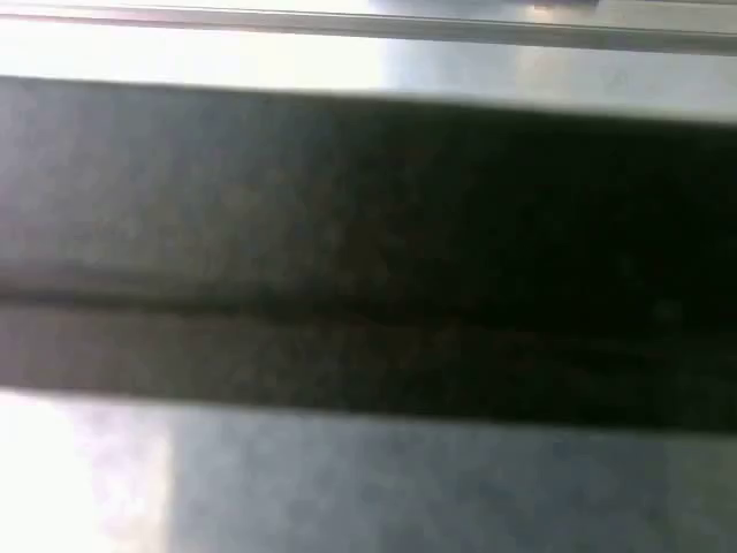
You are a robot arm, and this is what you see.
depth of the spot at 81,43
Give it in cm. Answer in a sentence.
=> Measured from the camera, the spot at 81,43 is 19.9 centimetres away.
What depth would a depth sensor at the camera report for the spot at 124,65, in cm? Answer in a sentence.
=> From the lens, the spot at 124,65 is about 20.0 centimetres away.
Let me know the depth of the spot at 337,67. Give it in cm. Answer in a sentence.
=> The spot at 337,67 is at a depth of 20.2 centimetres.
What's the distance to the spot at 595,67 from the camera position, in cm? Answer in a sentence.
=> The camera sees the spot at 595,67 at a depth of 20.2 centimetres.
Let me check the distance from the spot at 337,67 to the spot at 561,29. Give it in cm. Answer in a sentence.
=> The actual distance between the spot at 337,67 and the spot at 561,29 is close to 10.1 centimetres.
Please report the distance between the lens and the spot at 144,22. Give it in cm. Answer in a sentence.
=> The distance from the camera to the spot at 144,22 is 19.9 centimetres.
